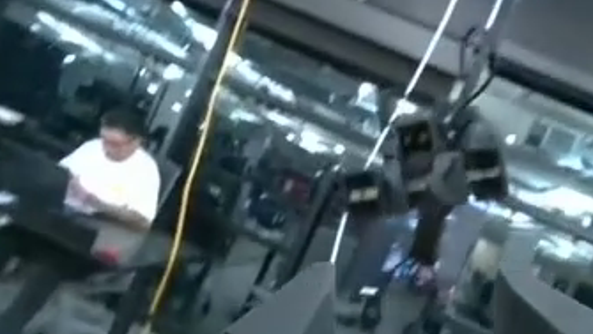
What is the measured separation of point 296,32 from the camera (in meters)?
2.48

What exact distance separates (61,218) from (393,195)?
1305 mm

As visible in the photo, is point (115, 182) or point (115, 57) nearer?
point (115, 182)

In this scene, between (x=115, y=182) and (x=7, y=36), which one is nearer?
(x=115, y=182)

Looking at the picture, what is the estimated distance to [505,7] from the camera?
229.9cm

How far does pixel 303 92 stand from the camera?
2624 mm

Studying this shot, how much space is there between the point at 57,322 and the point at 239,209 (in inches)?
35.63

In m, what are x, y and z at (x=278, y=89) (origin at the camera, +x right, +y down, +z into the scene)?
(-0.073, -0.351, 2.644)

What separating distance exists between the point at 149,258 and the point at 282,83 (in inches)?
46.24

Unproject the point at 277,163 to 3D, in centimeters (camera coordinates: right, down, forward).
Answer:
(-8.2, -1.4, 265.4)

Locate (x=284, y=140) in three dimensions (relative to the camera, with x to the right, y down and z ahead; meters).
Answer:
(-0.049, -0.119, 2.648)

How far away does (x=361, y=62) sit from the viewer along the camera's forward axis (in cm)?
243.1

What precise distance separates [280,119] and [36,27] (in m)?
1.21

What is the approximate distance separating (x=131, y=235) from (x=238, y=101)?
38.91 inches

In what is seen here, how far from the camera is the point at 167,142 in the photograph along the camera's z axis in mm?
2653

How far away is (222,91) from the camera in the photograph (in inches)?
105.67

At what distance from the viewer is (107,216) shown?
75.10 inches

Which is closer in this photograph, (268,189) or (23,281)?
(23,281)

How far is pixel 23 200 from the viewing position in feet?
5.87

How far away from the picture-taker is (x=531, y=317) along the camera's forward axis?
8.2 cm

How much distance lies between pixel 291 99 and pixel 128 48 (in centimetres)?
78.5
